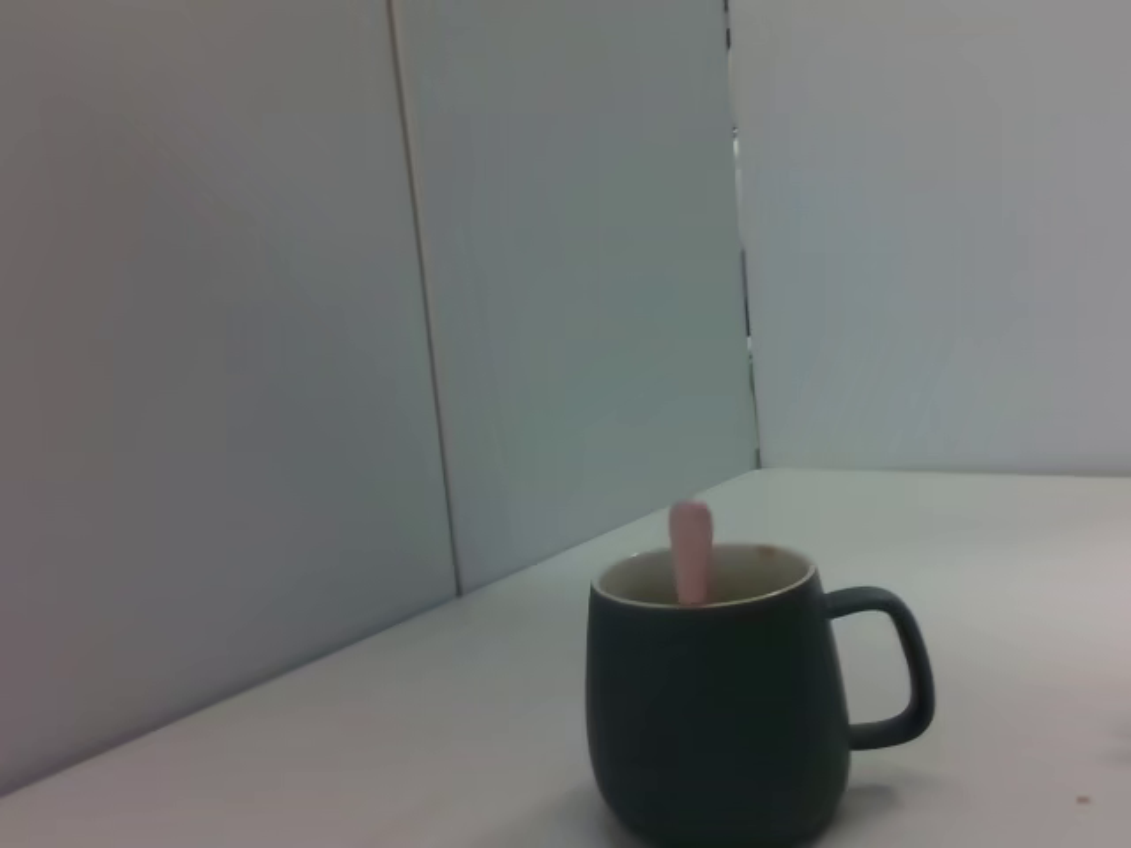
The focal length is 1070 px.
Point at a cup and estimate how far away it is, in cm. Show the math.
Position in the image: (725, 737)
Edge pixels: (587, 696), (933, 696)
Apparent size = 933 - 587 = 346 px
Real size ~ 12.1 cm
Depth = focal length * real size / apparent size = 1070 * 12.1 / 346 = 37.4 cm
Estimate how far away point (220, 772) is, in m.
0.47
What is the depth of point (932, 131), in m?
0.84
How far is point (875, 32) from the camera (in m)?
0.85
